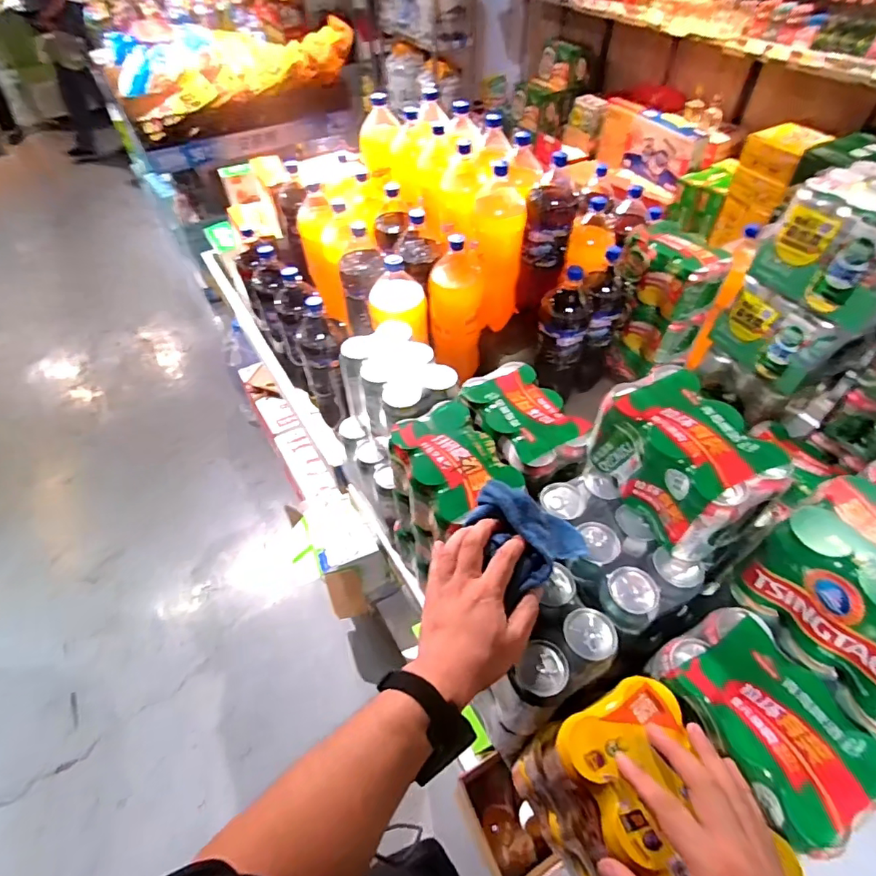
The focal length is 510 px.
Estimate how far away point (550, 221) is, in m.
1.028
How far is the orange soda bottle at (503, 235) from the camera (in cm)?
104.2
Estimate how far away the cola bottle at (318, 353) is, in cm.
111.2
